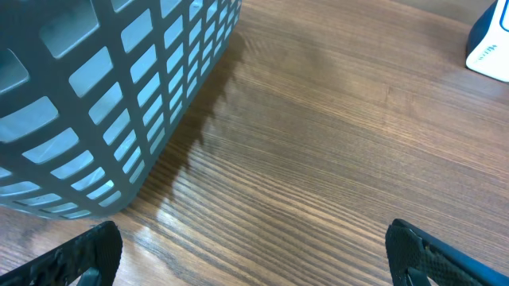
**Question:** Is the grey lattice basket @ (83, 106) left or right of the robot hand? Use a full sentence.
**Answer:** To grasp the grey lattice basket @ (83, 106), the jaws have to slide left.

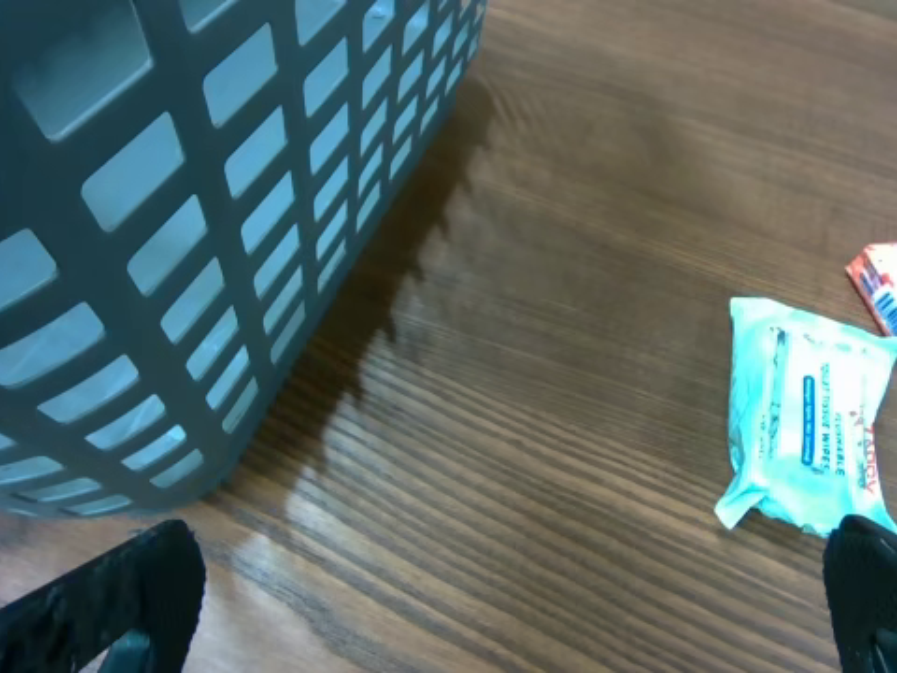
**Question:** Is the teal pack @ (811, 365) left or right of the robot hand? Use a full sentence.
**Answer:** To grasp the teal pack @ (811, 365), the jaws have to slide right.

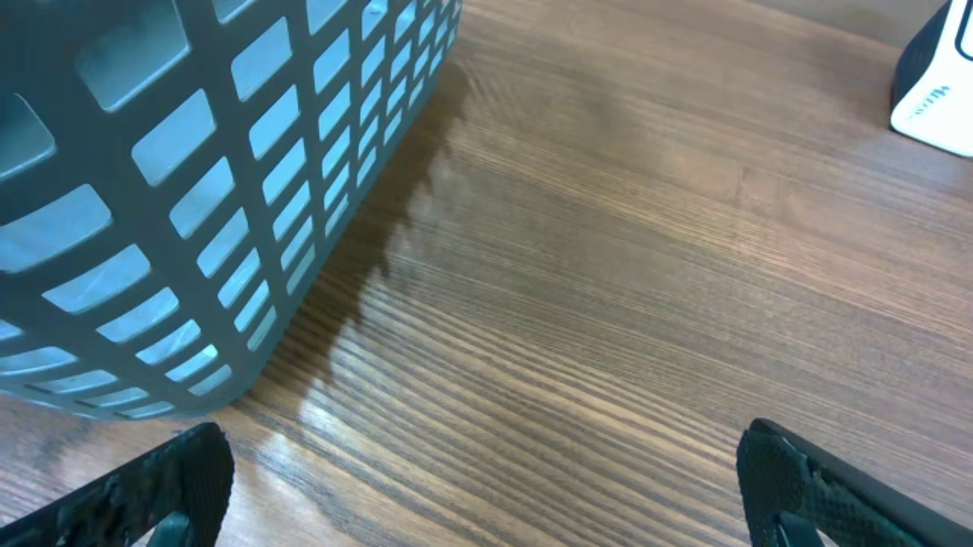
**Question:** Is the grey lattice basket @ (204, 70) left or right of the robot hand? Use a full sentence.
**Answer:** To grasp the grey lattice basket @ (204, 70), the jaws have to slide left.

